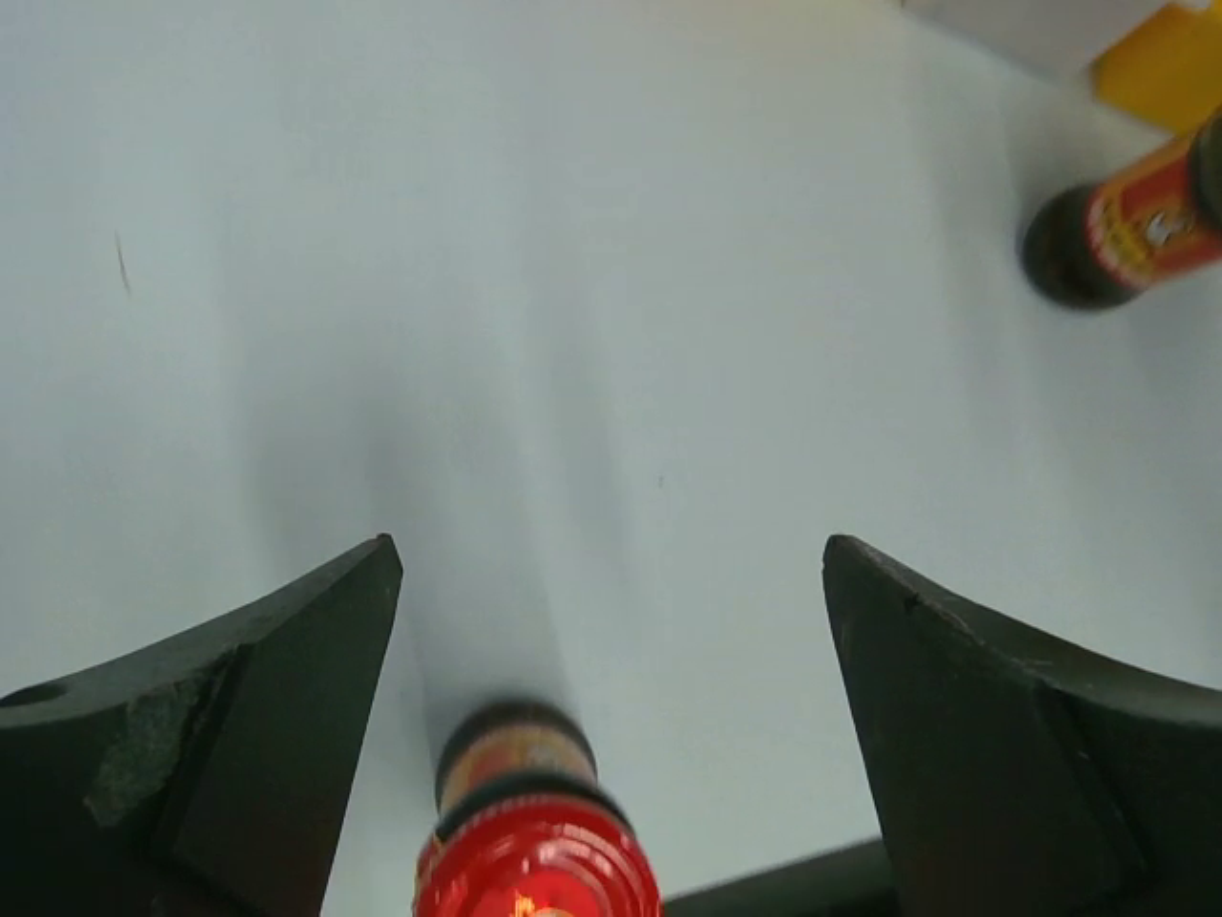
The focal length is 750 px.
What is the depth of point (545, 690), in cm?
32.7
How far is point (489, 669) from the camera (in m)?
0.323
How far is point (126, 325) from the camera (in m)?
0.305
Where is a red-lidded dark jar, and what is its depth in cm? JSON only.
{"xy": [531, 841], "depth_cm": 19.0}
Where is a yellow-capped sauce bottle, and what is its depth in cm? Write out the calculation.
Location: (1135, 230)
Edge pixels: (1115, 176), (1168, 280)
Size in the image = √((1168 − 1115)² + (280 − 176)²) = 117 px
Real size ≈ 5.3 cm
Distance from the camera = focal length × real size / size in the image = 750 × 5.3 / 117 = 34.0 cm
